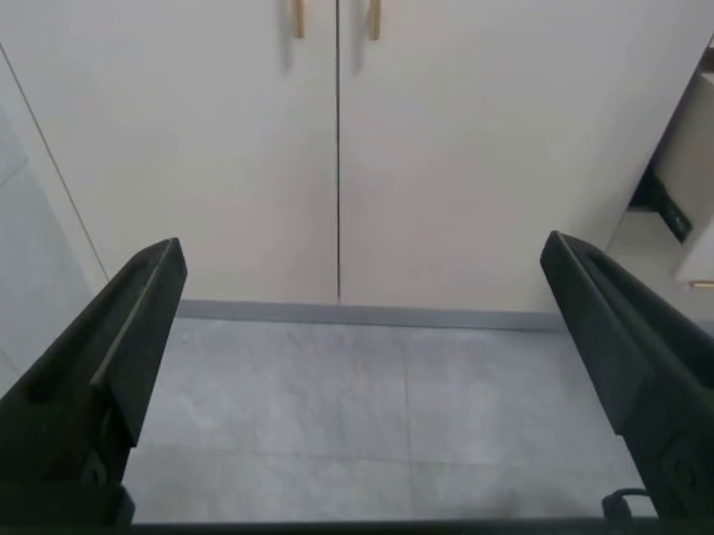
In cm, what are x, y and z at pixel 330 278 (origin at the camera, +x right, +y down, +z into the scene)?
(-4.4, 1.7, 78.1)

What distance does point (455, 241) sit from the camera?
72.0 cm

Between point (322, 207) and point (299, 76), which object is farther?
point (322, 207)

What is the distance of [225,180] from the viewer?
645 millimetres

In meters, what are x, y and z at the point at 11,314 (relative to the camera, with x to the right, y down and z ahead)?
(-0.453, 0.061, 0.599)

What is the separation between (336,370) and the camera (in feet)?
2.853

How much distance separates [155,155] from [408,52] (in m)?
0.342

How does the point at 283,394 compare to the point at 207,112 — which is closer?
the point at 207,112

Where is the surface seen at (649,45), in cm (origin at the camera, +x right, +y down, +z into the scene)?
(30.6, -23.3, 51.9)

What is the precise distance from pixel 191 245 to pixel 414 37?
1.441 feet

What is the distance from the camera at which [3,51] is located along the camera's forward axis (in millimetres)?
519

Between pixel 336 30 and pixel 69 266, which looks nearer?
pixel 336 30

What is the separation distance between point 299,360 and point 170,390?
0.767 ft

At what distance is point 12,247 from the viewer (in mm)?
596

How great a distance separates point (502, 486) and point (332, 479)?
10.05 inches

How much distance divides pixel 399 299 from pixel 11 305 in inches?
22.23

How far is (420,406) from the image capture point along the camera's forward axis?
0.821 m

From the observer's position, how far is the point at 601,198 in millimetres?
661

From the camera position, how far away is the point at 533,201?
0.666 meters

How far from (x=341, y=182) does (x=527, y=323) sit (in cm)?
50.0

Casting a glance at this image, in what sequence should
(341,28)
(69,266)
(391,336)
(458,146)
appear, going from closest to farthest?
(341,28)
(458,146)
(69,266)
(391,336)

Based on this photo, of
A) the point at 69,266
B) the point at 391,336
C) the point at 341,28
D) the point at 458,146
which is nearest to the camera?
the point at 341,28

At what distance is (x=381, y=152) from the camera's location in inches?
24.13
